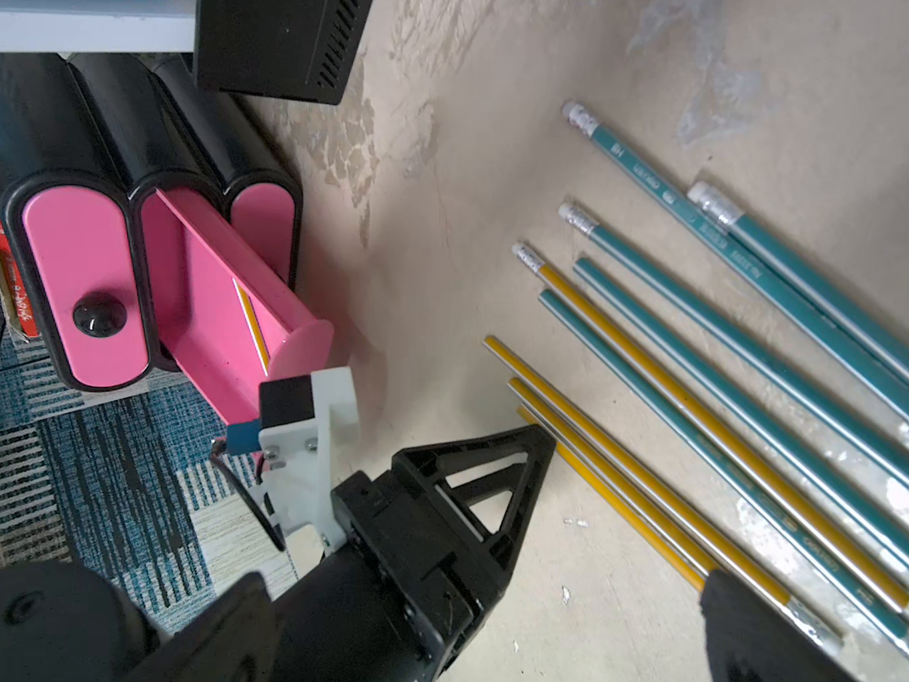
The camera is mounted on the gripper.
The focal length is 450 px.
The round black knob at 96,313 sideways from the fingers: how far?
Options: 28.7 centimeters to the right | 28.7 centimeters to the left
28.7 centimeters to the left
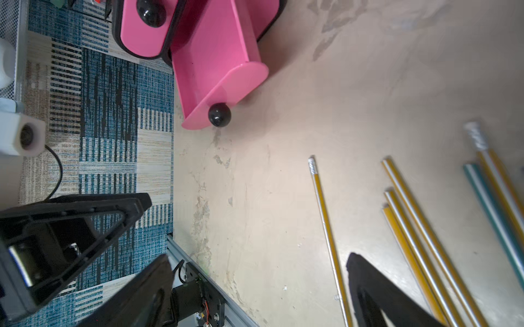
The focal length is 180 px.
The round black knob at 219,115 sideways from the fingers: how far?
Options: 5.3 centimeters to the right | 5.3 centimeters to the left
5.3 centimeters to the left
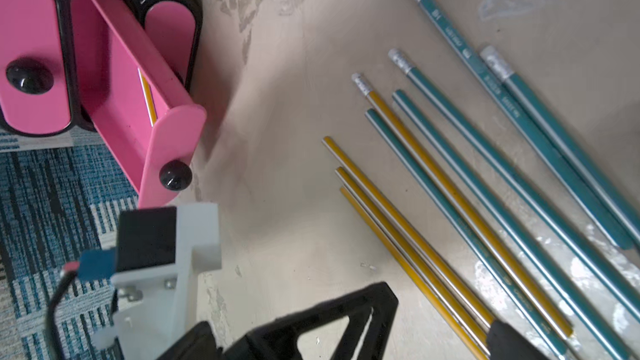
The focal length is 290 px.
The round black knob at 31,77 sideways from the fingers: how far?
Options: 30.7 centimeters to the right | 30.7 centimeters to the left
30.7 centimeters to the left
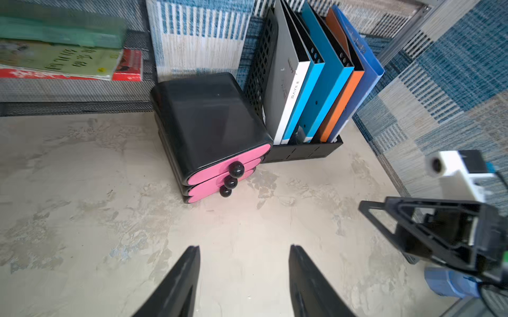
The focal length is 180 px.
The bottom tray at 284,152 sideways from the fingers: how far?
Options: 10.4 centimeters to the left | 10.4 centimeters to the right
10.4 centimeters to the right
